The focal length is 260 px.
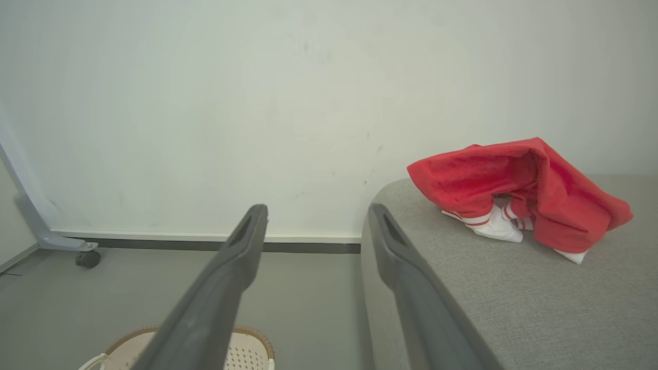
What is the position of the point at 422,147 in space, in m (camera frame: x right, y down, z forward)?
(0.237, -0.097, 0.665)

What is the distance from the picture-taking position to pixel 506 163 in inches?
11.78

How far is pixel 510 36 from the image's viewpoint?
0.56 m

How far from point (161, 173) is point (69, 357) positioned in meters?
0.49

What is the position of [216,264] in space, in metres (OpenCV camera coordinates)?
(-0.035, 0.025, 0.077)

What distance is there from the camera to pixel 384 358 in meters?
0.33

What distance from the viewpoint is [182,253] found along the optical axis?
0.84 meters

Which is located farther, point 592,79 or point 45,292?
point 45,292

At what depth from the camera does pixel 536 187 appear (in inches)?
11.72

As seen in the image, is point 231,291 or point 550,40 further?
point 550,40

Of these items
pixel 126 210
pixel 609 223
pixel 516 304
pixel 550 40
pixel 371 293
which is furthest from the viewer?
pixel 126 210

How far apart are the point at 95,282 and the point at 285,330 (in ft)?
2.02

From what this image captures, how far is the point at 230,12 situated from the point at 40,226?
0.90 meters

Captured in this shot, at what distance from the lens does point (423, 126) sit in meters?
0.64

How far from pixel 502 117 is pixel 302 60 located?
49.1 centimetres

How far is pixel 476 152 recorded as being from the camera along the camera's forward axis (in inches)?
11.95

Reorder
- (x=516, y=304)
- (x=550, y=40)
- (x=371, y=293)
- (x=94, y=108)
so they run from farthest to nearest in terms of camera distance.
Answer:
(x=94, y=108) > (x=550, y=40) > (x=371, y=293) > (x=516, y=304)

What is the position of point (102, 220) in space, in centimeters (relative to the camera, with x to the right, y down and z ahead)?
(-75.4, 11.6, 82.3)

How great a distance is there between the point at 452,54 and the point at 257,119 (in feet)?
1.55

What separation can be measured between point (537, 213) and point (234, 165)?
66.4 centimetres

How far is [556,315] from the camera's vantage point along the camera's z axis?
221mm

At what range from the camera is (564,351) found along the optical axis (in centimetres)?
19.2

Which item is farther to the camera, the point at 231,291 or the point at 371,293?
the point at 371,293
